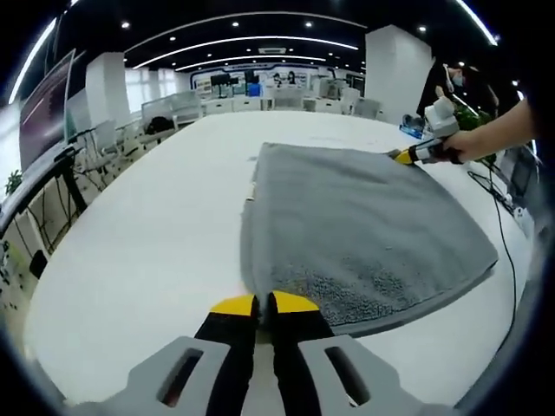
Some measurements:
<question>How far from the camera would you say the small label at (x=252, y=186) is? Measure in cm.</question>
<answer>approx. 24.7cm</answer>
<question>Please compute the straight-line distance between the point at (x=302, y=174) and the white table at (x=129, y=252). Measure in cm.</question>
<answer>approx. 24.2cm</answer>
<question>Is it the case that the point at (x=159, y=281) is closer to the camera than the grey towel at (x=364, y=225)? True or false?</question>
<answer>true</answer>
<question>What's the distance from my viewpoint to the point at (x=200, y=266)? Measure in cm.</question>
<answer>approx. 14.5cm</answer>
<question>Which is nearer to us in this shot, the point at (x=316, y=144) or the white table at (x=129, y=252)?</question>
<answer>the white table at (x=129, y=252)</answer>
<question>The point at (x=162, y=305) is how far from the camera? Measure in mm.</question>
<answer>approx. 111mm</answer>
